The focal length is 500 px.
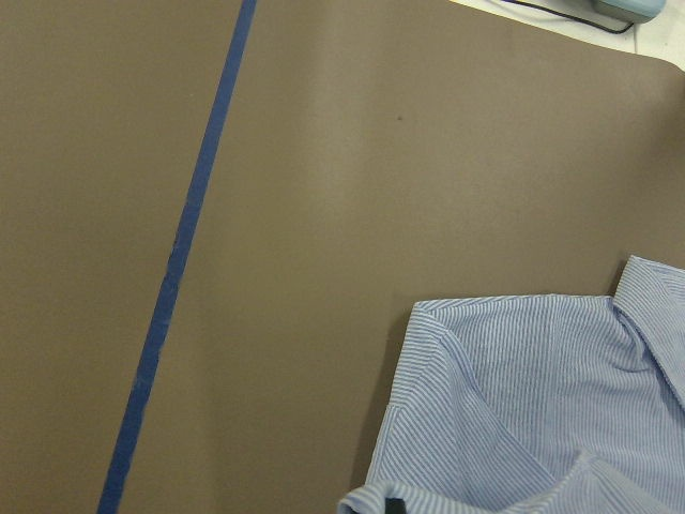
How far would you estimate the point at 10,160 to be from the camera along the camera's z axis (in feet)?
0.942

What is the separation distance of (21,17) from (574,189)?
0.389 meters

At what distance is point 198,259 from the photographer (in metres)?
0.294

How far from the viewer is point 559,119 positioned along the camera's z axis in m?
0.378

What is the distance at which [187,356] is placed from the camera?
27.8 cm

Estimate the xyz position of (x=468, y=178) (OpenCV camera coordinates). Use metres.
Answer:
(0.087, -0.057, 0.347)

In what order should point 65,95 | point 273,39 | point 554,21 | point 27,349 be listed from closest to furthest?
point 27,349, point 65,95, point 273,39, point 554,21

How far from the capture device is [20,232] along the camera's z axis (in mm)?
277

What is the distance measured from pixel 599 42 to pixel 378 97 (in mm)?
359

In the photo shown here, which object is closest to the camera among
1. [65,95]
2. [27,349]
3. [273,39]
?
[27,349]

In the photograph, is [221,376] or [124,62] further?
[124,62]

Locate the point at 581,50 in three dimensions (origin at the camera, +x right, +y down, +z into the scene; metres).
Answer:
(0.193, -0.169, 0.401)

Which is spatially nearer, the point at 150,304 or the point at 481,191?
the point at 150,304

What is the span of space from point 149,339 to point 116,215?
7.6 cm

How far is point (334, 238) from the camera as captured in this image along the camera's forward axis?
0.315 metres

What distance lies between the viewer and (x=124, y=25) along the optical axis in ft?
1.068

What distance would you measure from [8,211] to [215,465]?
18.3 centimetres

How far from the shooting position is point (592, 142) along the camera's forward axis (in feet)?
1.242

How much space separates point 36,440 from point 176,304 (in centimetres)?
9.5

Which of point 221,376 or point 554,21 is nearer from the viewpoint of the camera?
point 221,376

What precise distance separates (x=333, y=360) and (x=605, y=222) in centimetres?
22.4

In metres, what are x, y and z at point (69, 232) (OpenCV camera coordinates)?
(-0.156, -0.015, 0.283)

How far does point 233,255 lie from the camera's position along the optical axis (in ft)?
0.979
